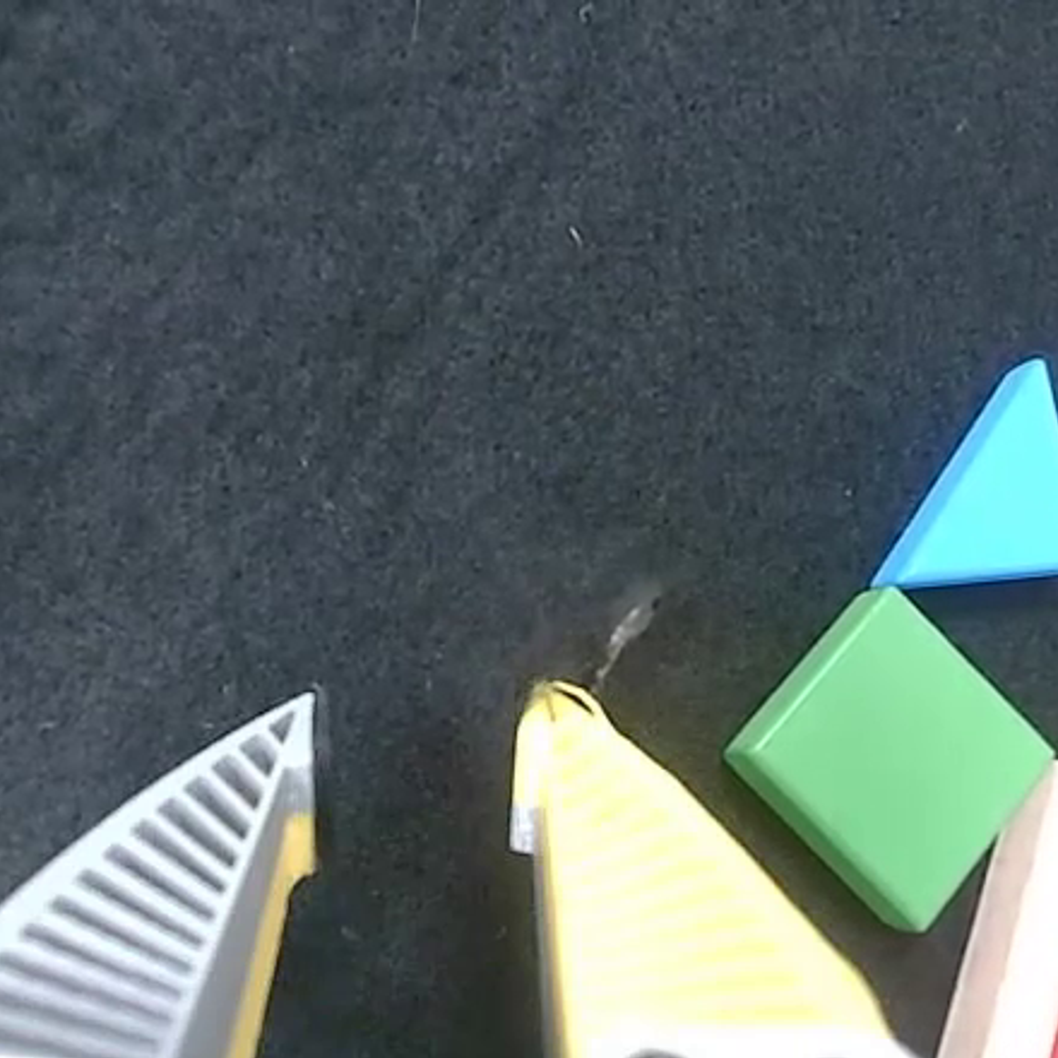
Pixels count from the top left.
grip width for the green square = 3.5 cm
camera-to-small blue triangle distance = 16.2 cm
